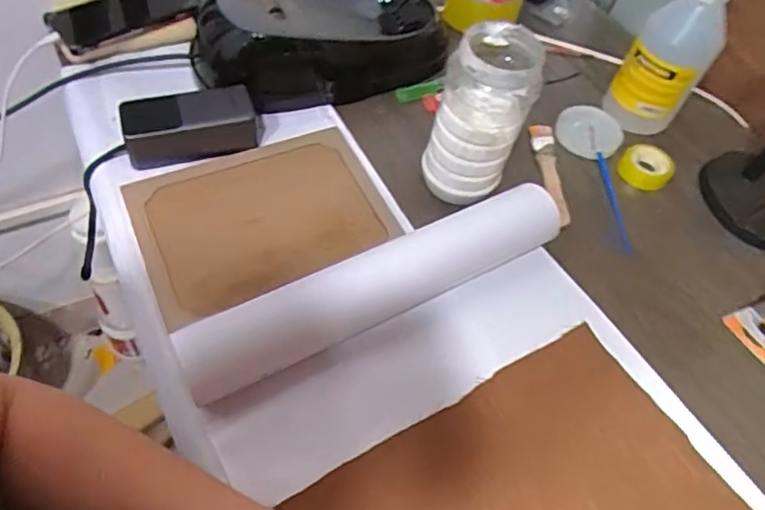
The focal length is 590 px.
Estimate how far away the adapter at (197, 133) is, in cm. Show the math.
Opposite edges: (122, 136), (257, 115)
True size ≈ 13.8 cm
Apparent size = √((257 - 122)² + (136 - 115)²) = 137 px
Distance from the camera = focal length × true size / apparent size = 590 × 13.8 / 137 = 59.4 cm
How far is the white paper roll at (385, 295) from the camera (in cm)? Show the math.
Opposite edges: (181, 373), (554, 204)
True size ≈ 35.2 cm
Apparent size = √((554 - 181)² + (373 - 204)²) = 409 px
Distance from the camera = focal length × true size / apparent size = 590 × 35.2 / 409 = 50.8 cm
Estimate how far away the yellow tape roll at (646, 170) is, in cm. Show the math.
Opposite edges: (616, 168), (675, 168)
True size ≈ 6.4 cm
Apparent size = 675 - 616 = 59 px
Distance from the camera = focal length × true size / apparent size = 590 × 6.4 / 59 = 64.0 cm
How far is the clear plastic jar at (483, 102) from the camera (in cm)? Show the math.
Opposite edges: (507, 21), (458, 205)
True size ≈ 17.4 cm
Apparent size = √((507 - 458)² + (205 - 21)²) = 190 px
Distance from the camera = focal length × true size / apparent size = 590 × 17.4 / 190 = 54.0 cm
